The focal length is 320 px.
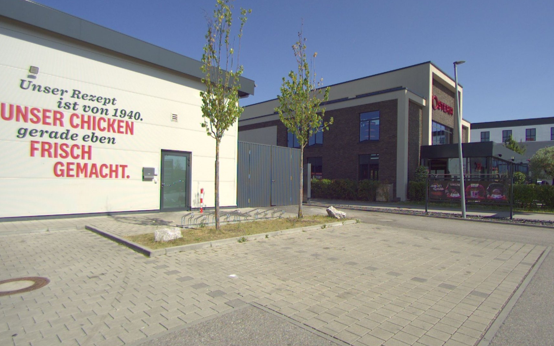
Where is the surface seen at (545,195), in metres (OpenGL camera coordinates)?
(13.37, -1.05, -15.56)

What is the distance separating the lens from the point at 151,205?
39.0 ft

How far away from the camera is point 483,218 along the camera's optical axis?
1140 centimetres

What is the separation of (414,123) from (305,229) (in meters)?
17.1

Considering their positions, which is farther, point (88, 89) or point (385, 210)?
point (385, 210)

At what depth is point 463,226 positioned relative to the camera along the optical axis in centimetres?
956

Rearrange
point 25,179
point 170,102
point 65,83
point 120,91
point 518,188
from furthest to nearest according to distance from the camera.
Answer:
point 518,188
point 170,102
point 120,91
point 65,83
point 25,179

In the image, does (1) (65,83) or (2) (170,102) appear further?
(2) (170,102)

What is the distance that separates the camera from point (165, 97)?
12.3 m

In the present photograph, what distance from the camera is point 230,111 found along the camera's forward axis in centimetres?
781

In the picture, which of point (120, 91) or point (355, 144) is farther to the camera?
point (355, 144)

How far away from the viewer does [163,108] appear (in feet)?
40.1

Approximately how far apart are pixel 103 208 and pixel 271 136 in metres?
19.4

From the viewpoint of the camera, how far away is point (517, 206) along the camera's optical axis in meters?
15.2

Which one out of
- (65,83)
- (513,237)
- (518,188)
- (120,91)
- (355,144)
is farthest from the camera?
(355,144)

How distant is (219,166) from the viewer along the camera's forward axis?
46.3 feet

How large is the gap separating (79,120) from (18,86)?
168cm

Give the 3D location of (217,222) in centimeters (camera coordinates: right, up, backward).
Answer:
(-170, -136, -912)

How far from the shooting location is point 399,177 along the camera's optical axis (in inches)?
801

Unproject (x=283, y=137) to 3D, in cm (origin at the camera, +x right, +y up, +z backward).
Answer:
(58, 297, -2785)

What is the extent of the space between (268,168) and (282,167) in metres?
1.01

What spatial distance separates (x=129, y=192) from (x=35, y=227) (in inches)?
137

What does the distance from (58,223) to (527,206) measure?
19.4m
